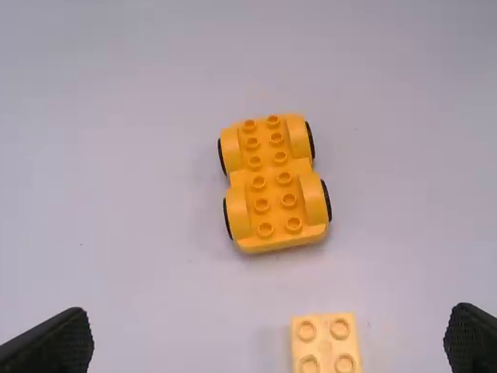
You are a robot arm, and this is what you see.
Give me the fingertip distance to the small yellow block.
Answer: About 9.6 cm.
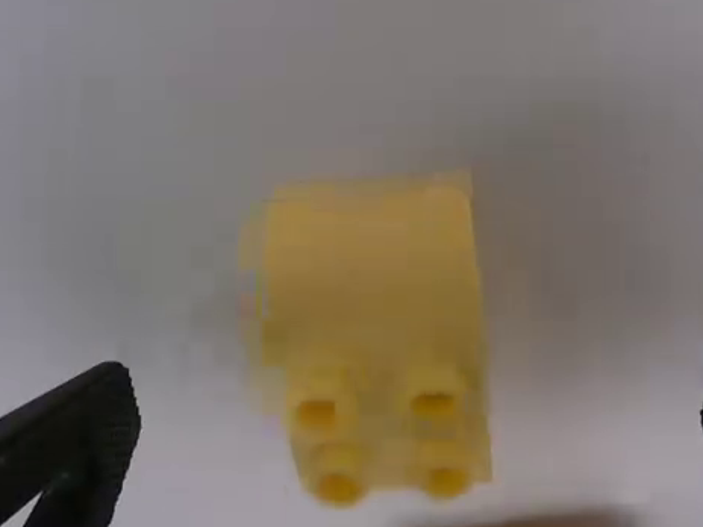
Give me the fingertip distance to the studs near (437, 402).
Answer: About 0.6 cm.
